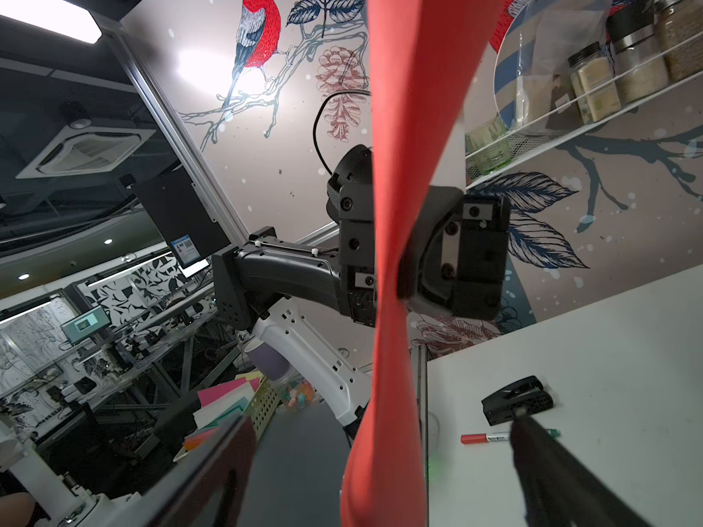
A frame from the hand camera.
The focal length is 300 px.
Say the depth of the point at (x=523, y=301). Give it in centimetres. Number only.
68.0
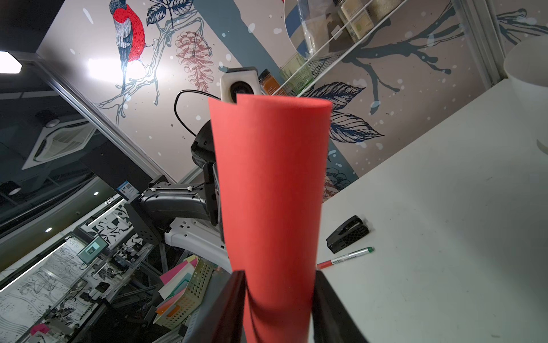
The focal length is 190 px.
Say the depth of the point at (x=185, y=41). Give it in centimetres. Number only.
58.7
